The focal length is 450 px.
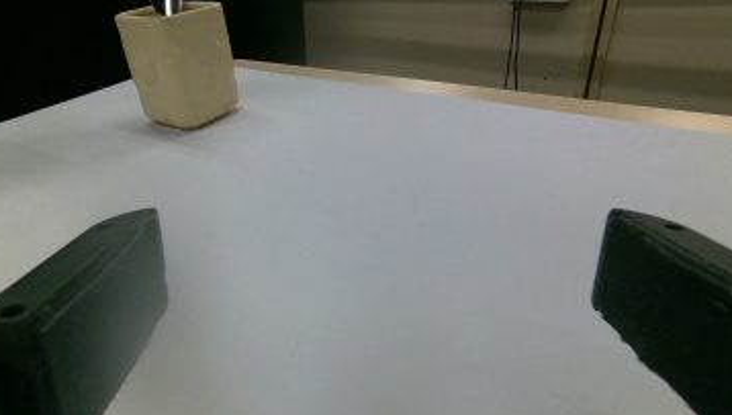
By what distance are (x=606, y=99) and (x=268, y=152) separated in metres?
1.341

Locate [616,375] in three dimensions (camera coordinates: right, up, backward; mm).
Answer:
(101, -68, -188)

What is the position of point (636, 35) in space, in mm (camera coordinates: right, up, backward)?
(762, 485, -1281)

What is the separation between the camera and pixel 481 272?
0.242 metres

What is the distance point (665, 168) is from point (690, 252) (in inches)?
11.66

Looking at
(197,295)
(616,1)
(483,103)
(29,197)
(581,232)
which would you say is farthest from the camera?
(616,1)

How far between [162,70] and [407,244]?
286mm

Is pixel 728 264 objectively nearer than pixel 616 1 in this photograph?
Yes

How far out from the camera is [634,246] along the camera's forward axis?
0.273 ft

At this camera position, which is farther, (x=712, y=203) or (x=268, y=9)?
(x=268, y=9)

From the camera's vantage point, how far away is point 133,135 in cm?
42.7

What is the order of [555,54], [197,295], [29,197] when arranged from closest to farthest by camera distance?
[197,295], [29,197], [555,54]

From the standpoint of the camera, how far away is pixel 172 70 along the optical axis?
390mm

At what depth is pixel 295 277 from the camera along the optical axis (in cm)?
24.5

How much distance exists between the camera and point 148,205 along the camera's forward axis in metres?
0.314

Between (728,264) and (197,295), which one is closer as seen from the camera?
(728,264)

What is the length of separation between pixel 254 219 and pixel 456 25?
1383 millimetres

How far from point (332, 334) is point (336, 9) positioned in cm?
166.5

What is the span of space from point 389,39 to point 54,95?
3.687 ft

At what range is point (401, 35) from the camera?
1.585m

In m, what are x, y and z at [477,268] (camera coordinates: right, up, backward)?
(0.060, -0.033, -0.244)

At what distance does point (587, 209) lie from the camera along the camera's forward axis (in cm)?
28.5

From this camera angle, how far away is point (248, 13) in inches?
48.09
